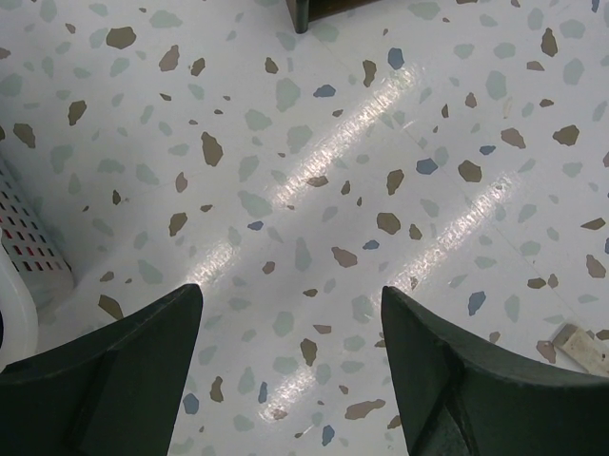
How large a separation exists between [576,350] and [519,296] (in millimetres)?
53

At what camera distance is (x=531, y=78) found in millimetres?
271

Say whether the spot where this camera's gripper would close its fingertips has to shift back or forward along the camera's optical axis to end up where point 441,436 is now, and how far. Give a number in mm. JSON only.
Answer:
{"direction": "back", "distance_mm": 65}

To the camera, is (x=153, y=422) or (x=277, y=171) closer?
(x=153, y=422)

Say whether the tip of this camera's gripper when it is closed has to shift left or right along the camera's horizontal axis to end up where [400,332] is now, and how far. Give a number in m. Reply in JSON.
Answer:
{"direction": "right", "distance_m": 0.037}

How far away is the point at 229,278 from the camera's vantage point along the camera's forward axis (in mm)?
271

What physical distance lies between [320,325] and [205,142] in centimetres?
15.7

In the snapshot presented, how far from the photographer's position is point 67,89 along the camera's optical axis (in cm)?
26.4

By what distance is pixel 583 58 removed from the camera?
0.27m

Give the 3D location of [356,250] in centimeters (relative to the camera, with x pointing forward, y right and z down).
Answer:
(27.2, 3.3, 1.4)

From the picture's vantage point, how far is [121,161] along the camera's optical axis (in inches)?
10.49

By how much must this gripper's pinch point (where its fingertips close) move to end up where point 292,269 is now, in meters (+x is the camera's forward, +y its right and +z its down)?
(0.123, -0.005, 0.004)

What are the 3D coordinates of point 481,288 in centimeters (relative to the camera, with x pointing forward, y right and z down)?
(27.4, 12.6, 4.3)

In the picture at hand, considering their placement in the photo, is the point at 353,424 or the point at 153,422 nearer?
the point at 153,422

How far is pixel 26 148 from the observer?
265 millimetres

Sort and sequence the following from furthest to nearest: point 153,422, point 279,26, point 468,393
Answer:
1. point 279,26
2. point 153,422
3. point 468,393

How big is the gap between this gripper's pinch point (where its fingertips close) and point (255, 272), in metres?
0.13

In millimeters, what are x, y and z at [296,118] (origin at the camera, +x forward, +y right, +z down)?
(268, -10, -82)

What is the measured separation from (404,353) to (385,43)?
0.23 m

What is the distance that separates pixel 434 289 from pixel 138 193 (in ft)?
0.75

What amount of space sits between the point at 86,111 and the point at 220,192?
4.44 inches

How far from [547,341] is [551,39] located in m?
0.23

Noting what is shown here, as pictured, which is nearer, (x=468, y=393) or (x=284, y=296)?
(x=468, y=393)

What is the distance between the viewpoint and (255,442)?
275 millimetres

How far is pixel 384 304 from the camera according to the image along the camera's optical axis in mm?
140

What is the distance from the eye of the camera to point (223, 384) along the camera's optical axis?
273mm

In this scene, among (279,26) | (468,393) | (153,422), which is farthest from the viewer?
(279,26)
